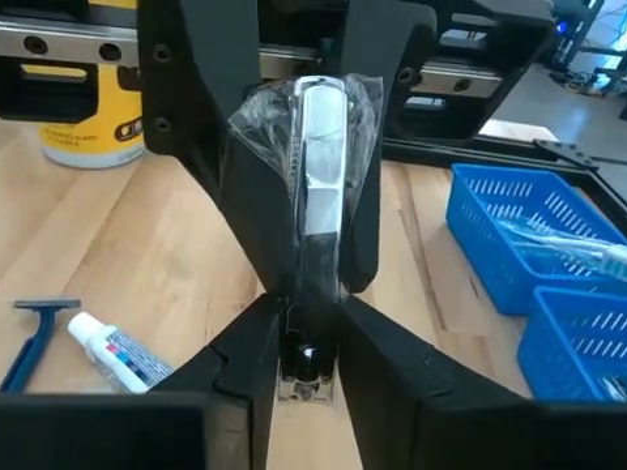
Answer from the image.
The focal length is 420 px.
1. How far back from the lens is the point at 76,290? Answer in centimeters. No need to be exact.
29 centimeters
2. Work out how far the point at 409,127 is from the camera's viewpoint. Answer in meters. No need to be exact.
0.18 meters
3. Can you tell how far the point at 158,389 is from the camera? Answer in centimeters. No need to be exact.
6 centimeters
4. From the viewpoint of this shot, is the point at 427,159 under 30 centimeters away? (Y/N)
N
